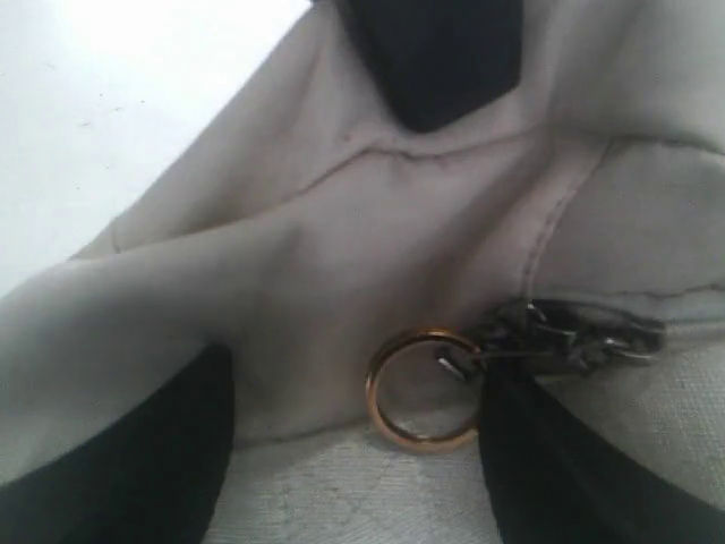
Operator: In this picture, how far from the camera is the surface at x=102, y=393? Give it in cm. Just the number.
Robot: 11.1
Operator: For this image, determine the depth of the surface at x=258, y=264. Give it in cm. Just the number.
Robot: 11.0
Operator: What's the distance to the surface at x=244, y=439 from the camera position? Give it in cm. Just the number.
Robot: 12.2
